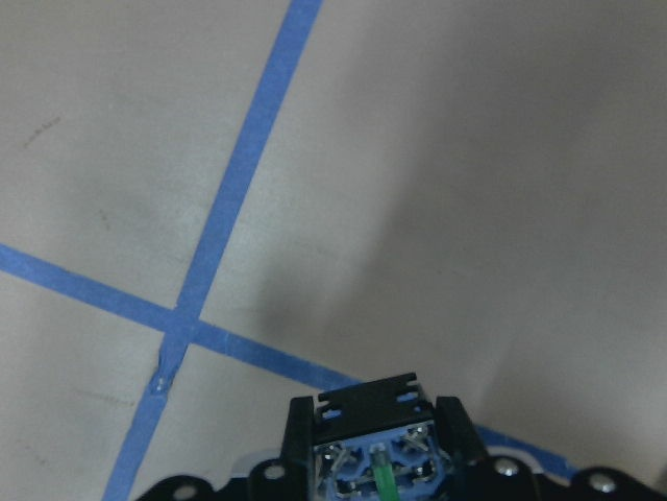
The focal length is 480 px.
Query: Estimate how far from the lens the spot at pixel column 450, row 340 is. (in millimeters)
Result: Around 197 mm.
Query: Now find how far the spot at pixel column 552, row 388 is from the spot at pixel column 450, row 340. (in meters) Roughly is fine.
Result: It comes to 0.05 m.
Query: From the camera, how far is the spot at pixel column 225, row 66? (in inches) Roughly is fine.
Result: The camera is 7 in from the spot at pixel column 225, row 66.
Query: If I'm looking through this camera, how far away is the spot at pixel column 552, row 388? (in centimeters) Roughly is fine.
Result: Approximately 20 cm.
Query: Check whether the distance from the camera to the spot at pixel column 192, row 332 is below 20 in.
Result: yes
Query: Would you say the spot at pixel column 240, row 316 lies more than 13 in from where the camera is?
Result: no
